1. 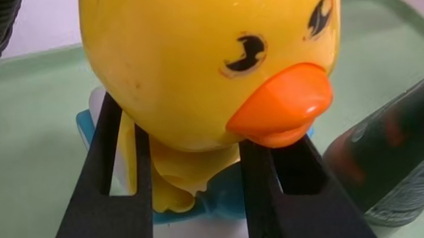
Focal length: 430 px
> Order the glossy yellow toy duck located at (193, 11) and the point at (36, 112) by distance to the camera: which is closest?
the glossy yellow toy duck located at (193, 11)
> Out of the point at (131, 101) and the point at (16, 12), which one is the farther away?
the point at (16, 12)
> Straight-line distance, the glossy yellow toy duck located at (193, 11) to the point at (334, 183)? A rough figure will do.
about 5 cm
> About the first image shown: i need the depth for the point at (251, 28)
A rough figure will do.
about 8 cm
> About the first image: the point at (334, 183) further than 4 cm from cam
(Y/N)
Y
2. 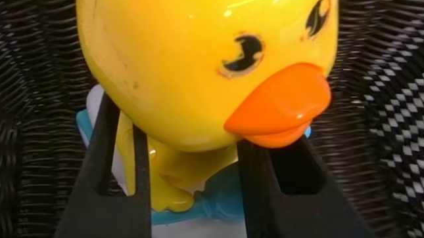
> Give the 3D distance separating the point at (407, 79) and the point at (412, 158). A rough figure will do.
about 5 cm
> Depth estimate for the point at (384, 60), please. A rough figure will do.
about 28 cm
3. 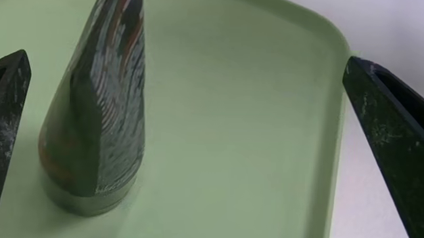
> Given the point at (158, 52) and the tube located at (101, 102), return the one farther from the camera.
the point at (158, 52)
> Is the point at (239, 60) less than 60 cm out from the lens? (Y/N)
Y
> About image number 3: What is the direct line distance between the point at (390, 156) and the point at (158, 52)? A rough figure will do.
about 19 cm
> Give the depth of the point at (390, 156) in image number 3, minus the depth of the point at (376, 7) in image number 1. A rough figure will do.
-27 cm
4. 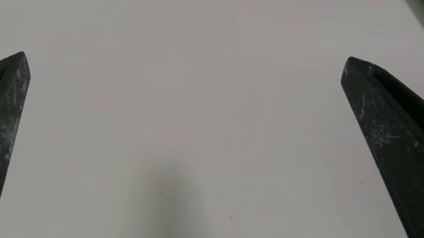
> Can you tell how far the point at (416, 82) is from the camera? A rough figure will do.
about 28 cm
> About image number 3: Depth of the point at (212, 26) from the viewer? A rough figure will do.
about 30 cm
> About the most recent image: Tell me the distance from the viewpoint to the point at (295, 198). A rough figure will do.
about 21 cm
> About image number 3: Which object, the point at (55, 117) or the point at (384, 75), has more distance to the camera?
the point at (55, 117)
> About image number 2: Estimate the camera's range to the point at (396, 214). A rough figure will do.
about 28 cm
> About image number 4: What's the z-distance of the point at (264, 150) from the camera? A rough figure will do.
about 23 cm
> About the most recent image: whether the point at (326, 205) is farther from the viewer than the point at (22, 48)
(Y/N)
N
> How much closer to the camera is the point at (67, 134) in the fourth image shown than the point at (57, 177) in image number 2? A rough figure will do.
4 cm
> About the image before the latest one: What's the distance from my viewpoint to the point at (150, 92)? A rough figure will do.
about 25 cm
